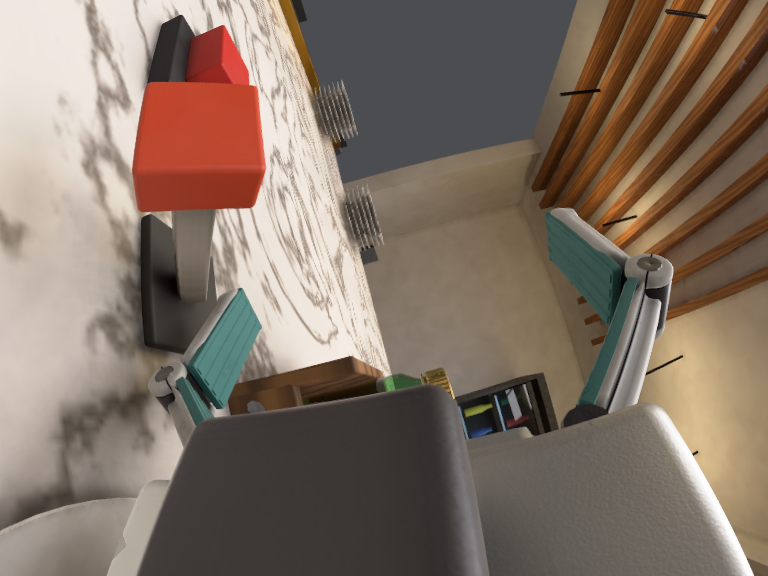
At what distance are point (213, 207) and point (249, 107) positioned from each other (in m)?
0.031

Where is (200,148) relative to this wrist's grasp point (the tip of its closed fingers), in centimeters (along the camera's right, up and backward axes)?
(-5.2, 2.8, 8.7)

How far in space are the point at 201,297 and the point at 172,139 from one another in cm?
11.9

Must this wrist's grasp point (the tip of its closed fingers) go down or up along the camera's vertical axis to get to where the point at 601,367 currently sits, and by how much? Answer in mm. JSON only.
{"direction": "down", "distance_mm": 26}

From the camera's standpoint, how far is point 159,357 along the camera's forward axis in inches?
6.34

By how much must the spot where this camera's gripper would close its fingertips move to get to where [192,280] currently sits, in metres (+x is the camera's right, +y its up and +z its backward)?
(-0.095, -0.004, 0.009)

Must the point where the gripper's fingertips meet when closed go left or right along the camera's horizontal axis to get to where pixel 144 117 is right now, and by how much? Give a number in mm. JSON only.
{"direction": "left", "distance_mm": 69}

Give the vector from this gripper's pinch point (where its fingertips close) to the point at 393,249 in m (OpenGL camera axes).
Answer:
(0.148, 0.611, -5.926)

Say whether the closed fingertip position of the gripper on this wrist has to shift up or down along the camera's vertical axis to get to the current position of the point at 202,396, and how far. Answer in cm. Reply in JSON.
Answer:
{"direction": "down", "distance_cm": 5.0}

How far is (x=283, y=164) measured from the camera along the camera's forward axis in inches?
22.79

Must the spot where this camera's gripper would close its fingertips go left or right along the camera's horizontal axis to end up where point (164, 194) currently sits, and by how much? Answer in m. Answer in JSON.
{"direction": "left", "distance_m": 0.063}

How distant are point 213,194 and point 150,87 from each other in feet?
0.130

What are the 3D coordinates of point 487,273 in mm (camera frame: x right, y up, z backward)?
(1625, 228, -5833)

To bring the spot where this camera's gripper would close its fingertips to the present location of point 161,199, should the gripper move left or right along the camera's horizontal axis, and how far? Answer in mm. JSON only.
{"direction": "left", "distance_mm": 65}

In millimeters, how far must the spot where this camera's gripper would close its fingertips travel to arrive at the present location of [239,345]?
78

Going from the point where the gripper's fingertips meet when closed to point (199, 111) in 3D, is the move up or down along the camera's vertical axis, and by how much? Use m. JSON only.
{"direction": "up", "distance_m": 0.042}

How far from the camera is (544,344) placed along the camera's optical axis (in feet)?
17.851

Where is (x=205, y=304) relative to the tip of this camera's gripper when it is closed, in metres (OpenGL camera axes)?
(-0.111, -0.017, -0.037)

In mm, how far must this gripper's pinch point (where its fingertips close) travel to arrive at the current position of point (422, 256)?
5896

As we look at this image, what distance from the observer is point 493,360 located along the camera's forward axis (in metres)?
5.467
